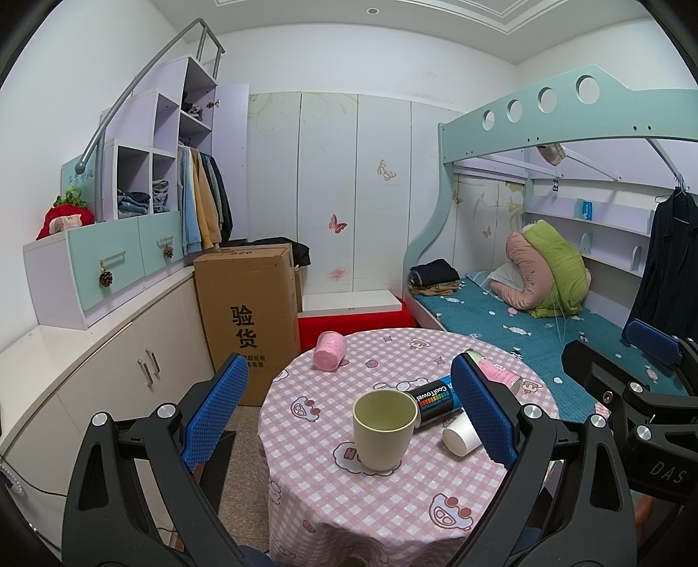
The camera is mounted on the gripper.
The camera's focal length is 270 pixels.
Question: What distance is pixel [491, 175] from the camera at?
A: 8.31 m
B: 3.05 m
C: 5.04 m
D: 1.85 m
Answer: D: 1.85 m

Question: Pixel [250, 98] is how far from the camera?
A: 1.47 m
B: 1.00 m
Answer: A: 1.47 m

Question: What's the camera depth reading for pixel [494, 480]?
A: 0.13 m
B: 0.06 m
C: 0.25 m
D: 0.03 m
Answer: C: 0.25 m

